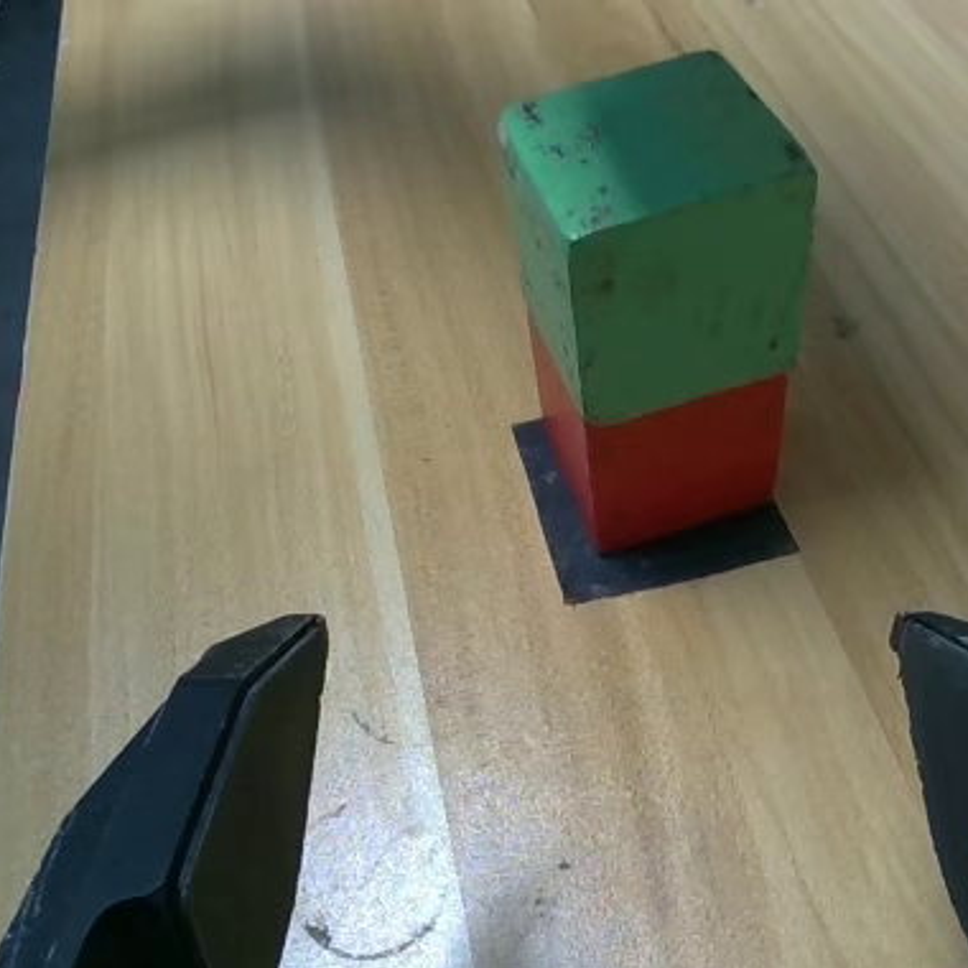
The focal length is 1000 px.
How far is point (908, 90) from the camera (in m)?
0.30
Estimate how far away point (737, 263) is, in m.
0.16
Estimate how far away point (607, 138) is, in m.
0.16
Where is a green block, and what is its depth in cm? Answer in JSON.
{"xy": [658, 184], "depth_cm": 15.5}
